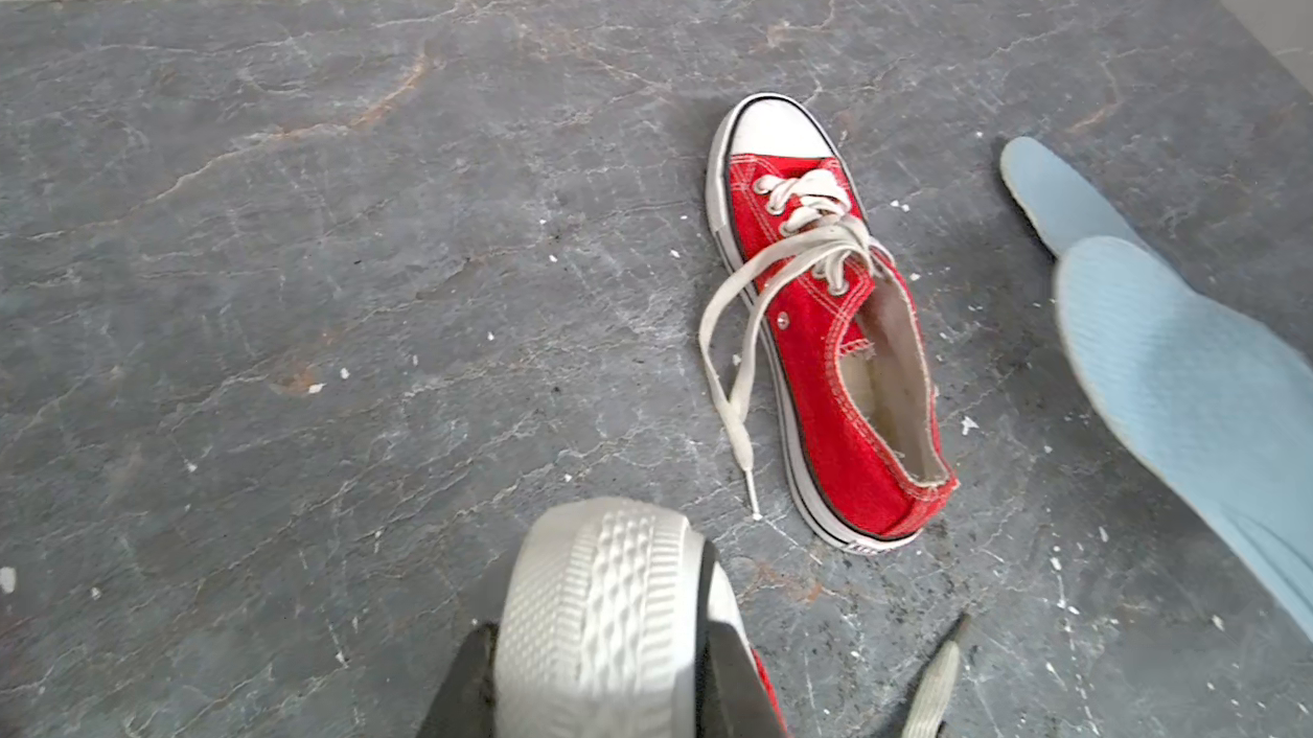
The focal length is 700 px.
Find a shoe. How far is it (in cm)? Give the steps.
Location: (815, 277)
Endpoints: (749, 98), (862, 552)
Span in pixels = √((862 - 749)² + (552 - 98)²) = 468 px
True span ≈ 24.0 cm
Distance from the camera = focal length · true span / span in pixels = 700 · 24.0 / 468 = 35.9 cm
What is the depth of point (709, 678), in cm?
8.5
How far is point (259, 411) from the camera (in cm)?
32.4
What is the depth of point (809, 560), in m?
0.334
